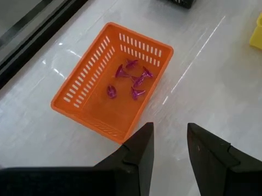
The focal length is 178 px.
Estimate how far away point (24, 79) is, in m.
0.304
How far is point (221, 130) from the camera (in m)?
0.275
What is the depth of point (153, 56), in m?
0.285
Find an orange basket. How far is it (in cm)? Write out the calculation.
Pixel: (83, 92)
Endpoints: (87, 126), (136, 32)
Apparent span = √((136 − 87)² + (126 − 32)²) = 106 px
Actual span ≈ 15.2 cm
Distance = focal length × actual span ÷ apparent span = 178 × 15.2 ÷ 106 = 25.5 cm
